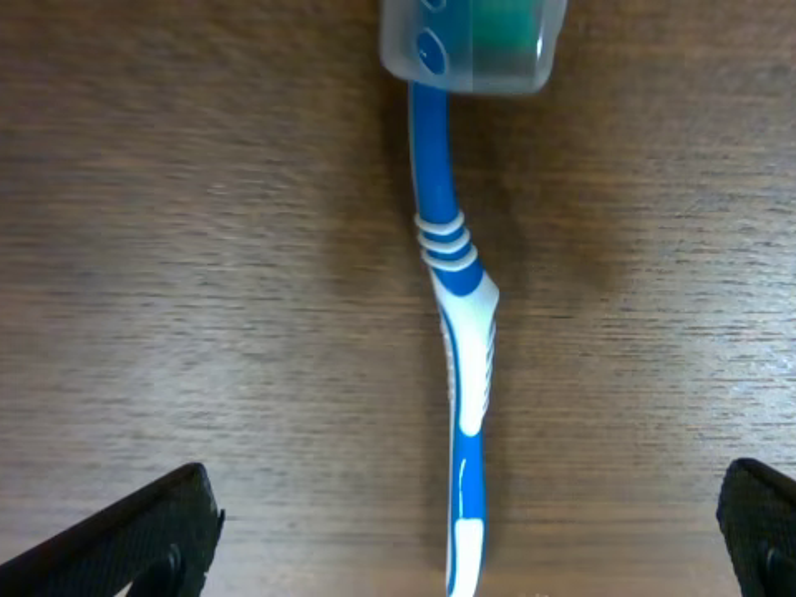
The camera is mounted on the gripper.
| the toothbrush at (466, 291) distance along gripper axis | 0.016 meters |
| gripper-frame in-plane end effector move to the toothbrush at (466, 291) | left 0.000 meters, up 0.031 meters |
